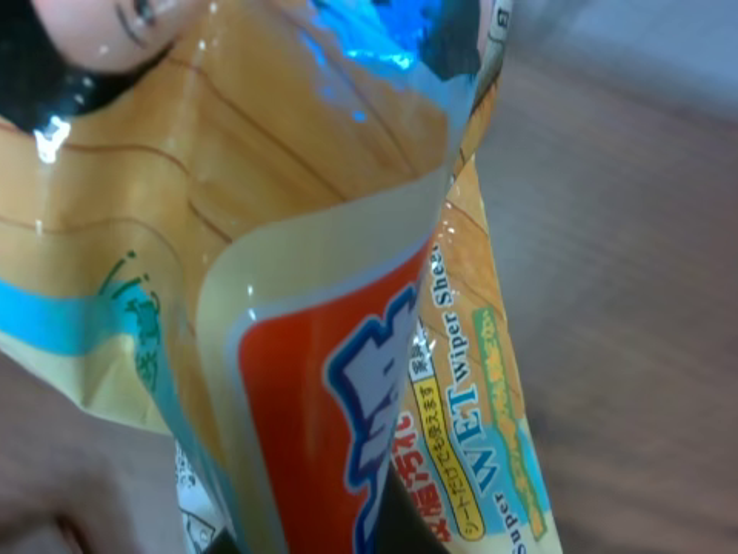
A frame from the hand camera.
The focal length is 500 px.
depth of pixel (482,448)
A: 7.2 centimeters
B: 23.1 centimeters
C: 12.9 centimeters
C
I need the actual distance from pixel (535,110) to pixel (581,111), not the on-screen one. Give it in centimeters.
1.2 centimeters
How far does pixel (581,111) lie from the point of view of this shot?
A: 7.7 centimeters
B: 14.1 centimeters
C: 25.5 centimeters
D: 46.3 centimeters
B
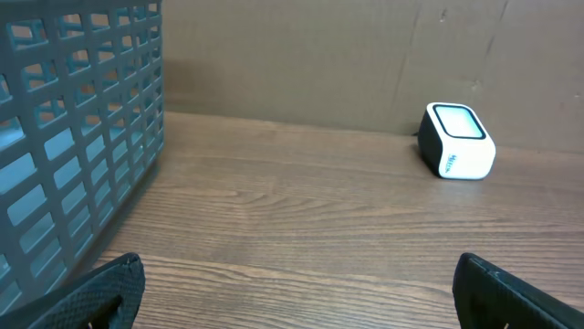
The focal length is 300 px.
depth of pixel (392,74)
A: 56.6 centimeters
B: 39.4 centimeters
A
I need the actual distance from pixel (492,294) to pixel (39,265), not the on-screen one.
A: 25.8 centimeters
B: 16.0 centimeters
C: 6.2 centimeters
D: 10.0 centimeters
A
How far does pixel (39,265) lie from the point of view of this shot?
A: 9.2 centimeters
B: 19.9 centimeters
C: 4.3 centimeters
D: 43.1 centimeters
B
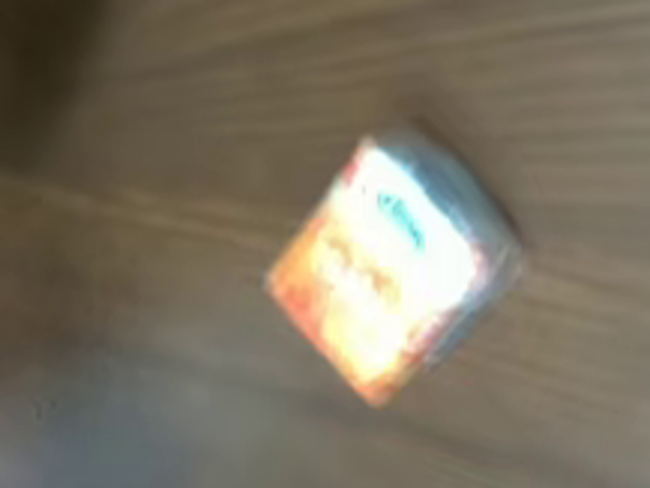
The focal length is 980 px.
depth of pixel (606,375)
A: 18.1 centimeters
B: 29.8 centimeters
B
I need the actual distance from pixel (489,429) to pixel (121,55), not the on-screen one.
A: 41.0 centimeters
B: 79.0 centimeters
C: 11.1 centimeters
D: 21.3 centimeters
D
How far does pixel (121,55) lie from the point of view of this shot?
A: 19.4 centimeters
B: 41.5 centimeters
B
